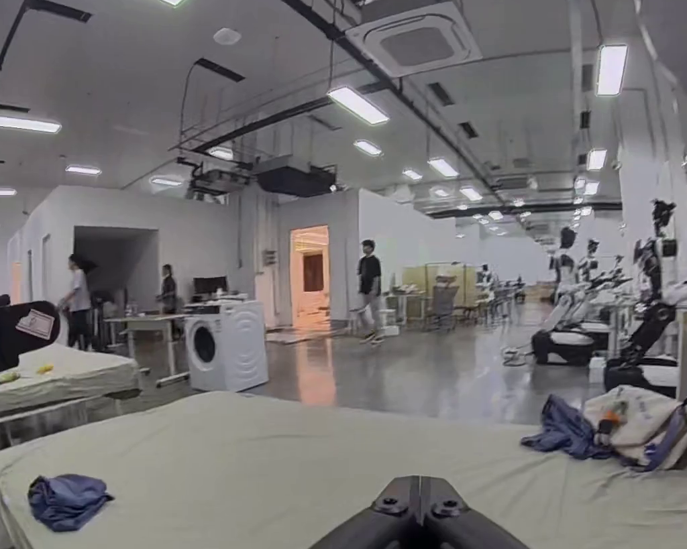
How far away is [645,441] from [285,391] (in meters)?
3.165

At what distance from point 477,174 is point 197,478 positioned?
8104mm

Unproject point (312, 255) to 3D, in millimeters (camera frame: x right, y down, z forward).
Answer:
(-657, -405, 8203)

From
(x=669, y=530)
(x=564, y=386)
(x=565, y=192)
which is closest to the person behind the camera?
(x=669, y=530)

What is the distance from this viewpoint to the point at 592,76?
5242mm

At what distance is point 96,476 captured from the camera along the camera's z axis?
82.4 cm

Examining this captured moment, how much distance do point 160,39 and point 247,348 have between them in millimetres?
5380

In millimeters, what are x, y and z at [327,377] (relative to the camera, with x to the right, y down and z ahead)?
(-187, 1093, 4015)

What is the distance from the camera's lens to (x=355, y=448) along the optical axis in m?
1.031

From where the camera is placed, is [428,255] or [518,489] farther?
[428,255]

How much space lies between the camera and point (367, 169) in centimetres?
846.1

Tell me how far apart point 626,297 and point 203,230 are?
7.776 meters

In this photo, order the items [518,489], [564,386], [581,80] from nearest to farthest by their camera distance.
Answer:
[518,489]
[564,386]
[581,80]

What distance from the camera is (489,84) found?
679.7 centimetres

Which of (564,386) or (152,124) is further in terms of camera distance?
(152,124)

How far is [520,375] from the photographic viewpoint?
3540 millimetres

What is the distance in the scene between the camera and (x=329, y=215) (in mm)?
8114

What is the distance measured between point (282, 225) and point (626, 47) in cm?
722.0

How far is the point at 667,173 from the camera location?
14.372 feet

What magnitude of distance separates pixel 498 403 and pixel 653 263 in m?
1.600

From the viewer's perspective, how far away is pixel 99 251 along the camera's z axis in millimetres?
6888

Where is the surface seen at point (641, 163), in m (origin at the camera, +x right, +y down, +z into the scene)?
(4.642, -1.987, 4.715)
